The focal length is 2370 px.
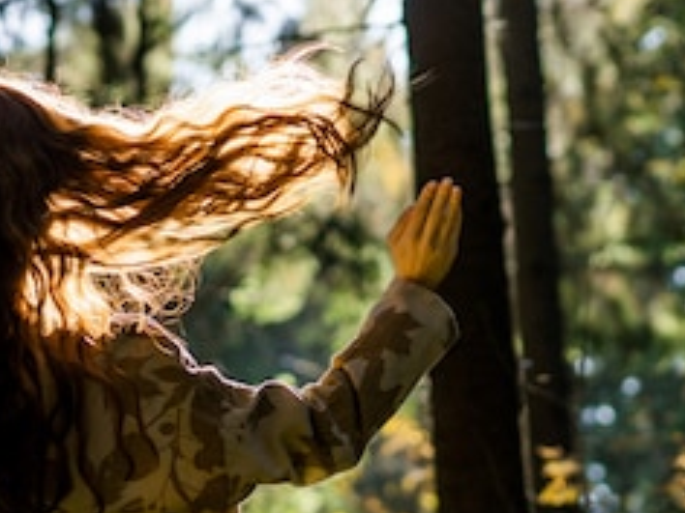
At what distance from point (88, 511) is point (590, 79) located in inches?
498

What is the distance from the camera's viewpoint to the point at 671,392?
34.2 meters

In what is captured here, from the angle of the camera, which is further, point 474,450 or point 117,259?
point 474,450

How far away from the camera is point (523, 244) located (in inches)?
511

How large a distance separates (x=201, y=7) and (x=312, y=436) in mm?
12109

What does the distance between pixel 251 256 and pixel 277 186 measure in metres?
11.6

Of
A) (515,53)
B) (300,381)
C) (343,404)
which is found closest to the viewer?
(343,404)

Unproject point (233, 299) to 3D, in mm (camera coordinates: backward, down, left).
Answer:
(-17619, 324, 810)

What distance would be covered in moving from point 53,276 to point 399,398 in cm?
66

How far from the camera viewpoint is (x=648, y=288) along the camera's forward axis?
18.5m

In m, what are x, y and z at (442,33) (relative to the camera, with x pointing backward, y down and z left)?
(-7.60, -0.72, -0.32)

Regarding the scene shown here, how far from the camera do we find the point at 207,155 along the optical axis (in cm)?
451

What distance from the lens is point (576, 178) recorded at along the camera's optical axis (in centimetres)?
1880

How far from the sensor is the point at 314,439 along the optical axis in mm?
4140

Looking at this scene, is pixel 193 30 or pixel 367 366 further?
pixel 193 30

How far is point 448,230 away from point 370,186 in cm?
1314

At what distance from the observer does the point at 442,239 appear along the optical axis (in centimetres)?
436

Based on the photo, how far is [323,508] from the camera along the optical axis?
72.0 feet

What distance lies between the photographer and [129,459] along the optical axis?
414 cm

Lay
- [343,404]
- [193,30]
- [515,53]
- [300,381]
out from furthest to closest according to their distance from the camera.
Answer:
[300,381]
[193,30]
[515,53]
[343,404]

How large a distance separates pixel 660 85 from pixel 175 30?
3.66 meters

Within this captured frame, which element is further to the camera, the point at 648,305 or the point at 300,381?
the point at 300,381

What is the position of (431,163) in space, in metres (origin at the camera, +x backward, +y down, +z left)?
(-7.55, -0.30, -0.28)
